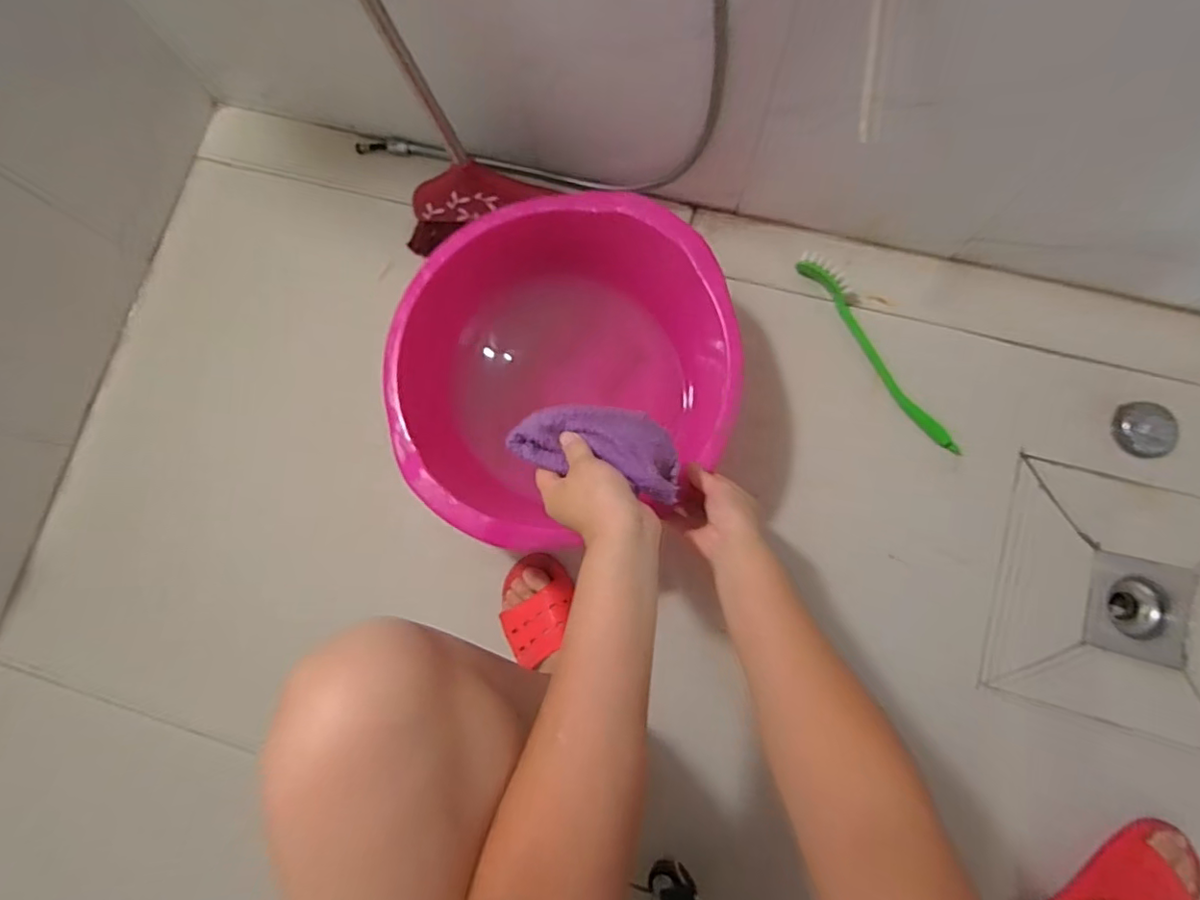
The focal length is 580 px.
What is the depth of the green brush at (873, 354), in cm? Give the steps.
Edges: (806, 259), (951, 452)
Real size across the view: about 33.8 cm
Size in pixels = sqrt((951 - 806)^2 + (452 - 259)^2) = 241 px
Distance = focal length * real size / size in pixels = 580 * 33.8 / 241 = 81.3 cm
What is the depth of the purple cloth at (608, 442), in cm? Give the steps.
Edges: (507, 435), (680, 490)
Real size across the view: about 15.8 cm
Size in pixels = sqrt((680 - 507)^2 + (490 - 435)^2) = 182 px
Distance = focal length * real size / size in pixels = 580 * 15.8 / 182 = 50.4 cm
